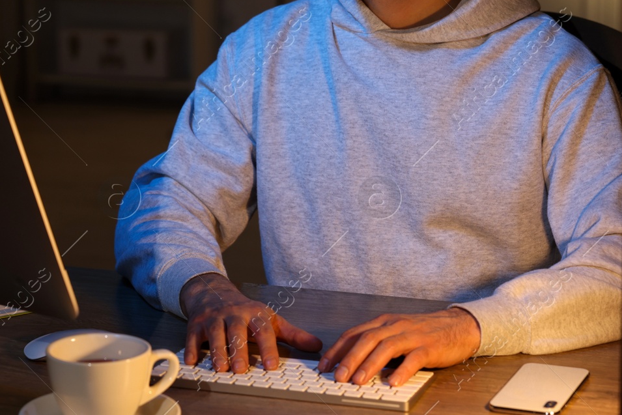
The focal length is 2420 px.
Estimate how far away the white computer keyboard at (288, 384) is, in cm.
261.6
